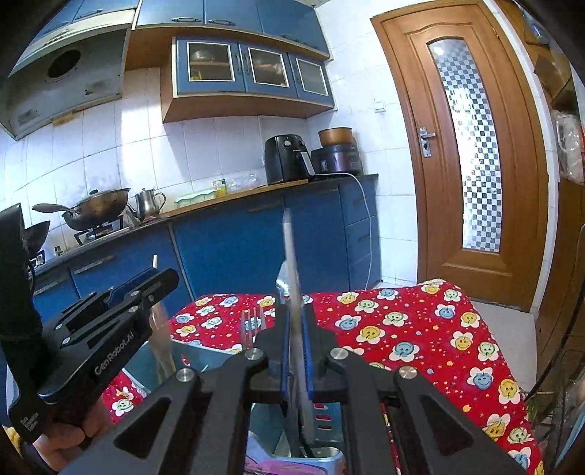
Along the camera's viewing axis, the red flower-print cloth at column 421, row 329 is 10.6 inches out.
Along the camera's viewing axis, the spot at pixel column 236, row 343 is 12.7 inches out.
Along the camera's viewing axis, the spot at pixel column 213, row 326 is 15.0 inches out.
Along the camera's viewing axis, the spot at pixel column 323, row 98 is 49.7 inches out.
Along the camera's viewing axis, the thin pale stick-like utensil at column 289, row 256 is 5.7 inches out.
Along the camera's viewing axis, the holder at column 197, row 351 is 6.8 inches out.
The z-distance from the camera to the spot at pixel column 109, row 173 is 31.4 inches.
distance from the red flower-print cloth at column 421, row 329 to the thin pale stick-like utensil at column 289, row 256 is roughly 9.7 inches
